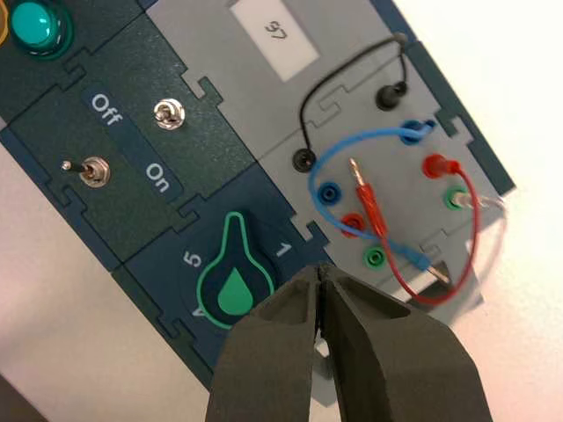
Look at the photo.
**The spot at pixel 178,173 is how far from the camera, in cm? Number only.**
21.6

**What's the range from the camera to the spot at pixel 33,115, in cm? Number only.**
21.5

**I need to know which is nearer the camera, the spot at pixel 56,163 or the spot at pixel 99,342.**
spot at pixel 56,163

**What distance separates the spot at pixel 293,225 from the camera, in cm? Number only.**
21.8

